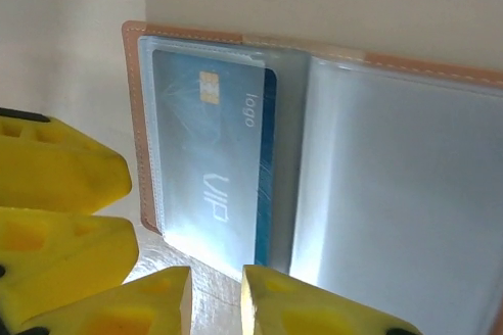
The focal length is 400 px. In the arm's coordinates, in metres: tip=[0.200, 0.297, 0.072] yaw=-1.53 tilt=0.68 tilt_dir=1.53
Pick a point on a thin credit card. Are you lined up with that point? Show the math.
Thin credit card: at (215, 105)
Where the gripper would land if lowered vertically: (313, 198)
Gap right in the image ≈ -0.037 m
Gap up in the image ≈ 0.025 m
Image right, in the arm's axes = (cos(yaw), sin(yaw)) = (cos(-1.53), sin(-1.53)) = (0.041, -0.999)
Image up, in the arm's axes = (-sin(yaw), cos(yaw)) = (0.999, 0.041)
Move = gap right × image right + gap up × image up = -0.037 × (0.041, -0.999) + 0.025 × (0.999, 0.041) = (0.023, 0.038) m
Goal = tip + move = (0.200, 0.297) + (0.023, 0.038) = (0.223, 0.335) m
Distance to move = √(0.023² + 0.038²) = 0.044 m
Lined up (within 0.02 m)? 0.044 ≥ 0.02, so no
